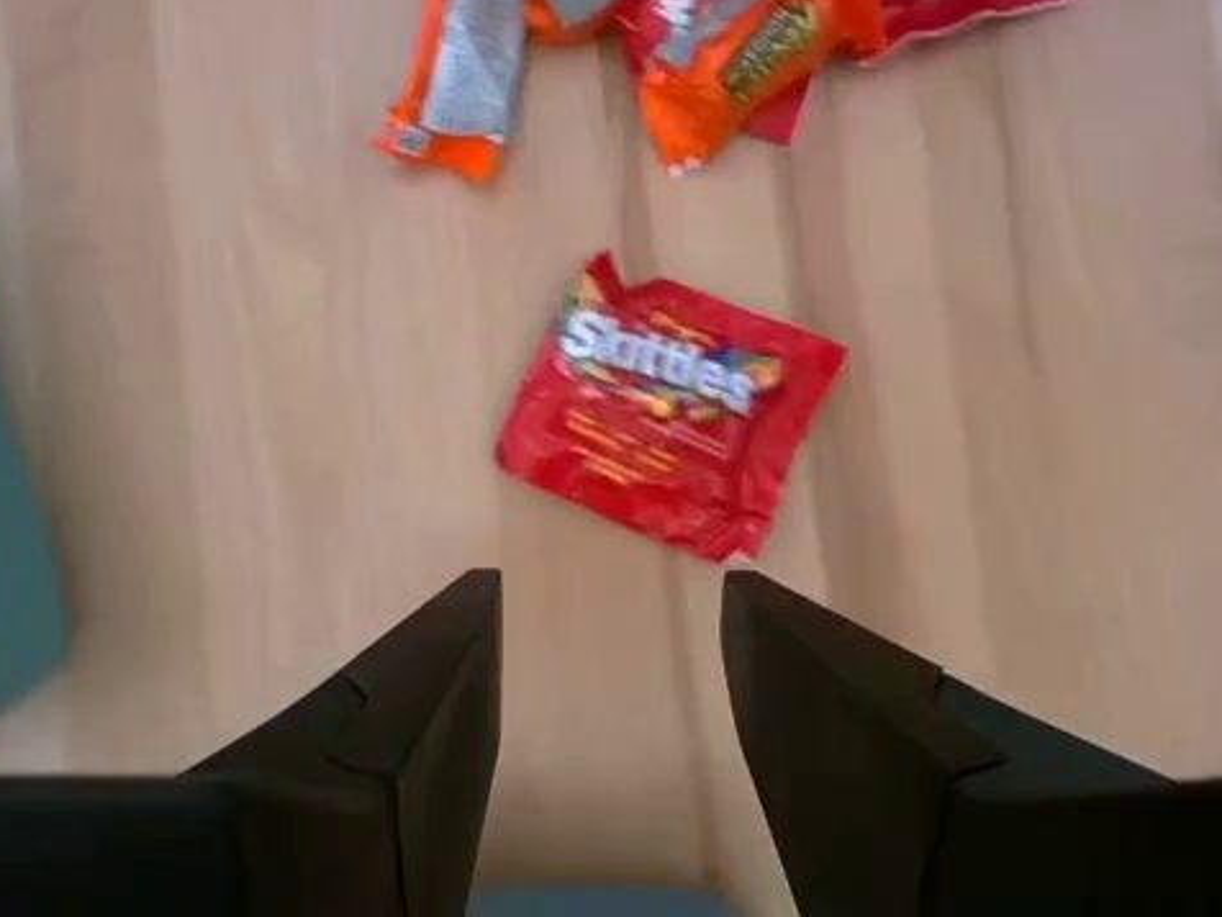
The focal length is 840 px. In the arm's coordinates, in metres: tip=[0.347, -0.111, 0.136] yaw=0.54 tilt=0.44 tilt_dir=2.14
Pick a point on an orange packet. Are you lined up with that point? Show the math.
Orange packet: pixel (450, 111)
Where the gripper would land: (594, 569)
Error right in the picture ≈ -0.043 m
Error up in the picture ≈ 0.135 m
Picture right, in the arm's axes = (cos(yaw), sin(yaw)) = (cos(0.54), sin(0.54)) = (0.858, 0.514)
Picture up, in the arm's axes = (-sin(yaw), cos(yaw)) = (-0.514, 0.858)
Move = error right × picture right + error up × picture up = -0.043 × (0.858, 0.514) + 0.135 × (-0.514, 0.858) = (-0.106, 0.094) m
Target = tip + move = (0.347, -0.111) + (-0.106, 0.094) = (0.241, -0.017) m
Distance to move = √((-0.106)² + 0.094²) = 0.142 m
Lined up (within 0.02 m)? 0.142 ≥ 0.02, so no
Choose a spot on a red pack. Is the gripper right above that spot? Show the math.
Red pack: pixel (679, 386)
Where the gripper would land: (594, 569)
Error right in the picture ≈ 0.025 m
Error up in the picture ≈ 0.053 m
Picture right, in the arm's axes = (cos(yaw), sin(yaw)) = (cos(0.54), sin(0.54)) = (0.858, 0.514)
Picture up, in the arm's axes = (-sin(yaw), cos(yaw)) = (-0.514, 0.858)
Move = error right × picture right + error up × picture up = 0.025 × (0.858, 0.514) + 0.053 × (-0.514, 0.858) = (-0.006, 0.058) m
Target = tip + move = (0.347, -0.111) + (-0.006, 0.058) = (0.341, -0.053) m
Distance to move = √((-0.006)² + 0.058²) = 0.058 m
Lined up (within 0.02 m)? 0.058 ≥ 0.02, so no
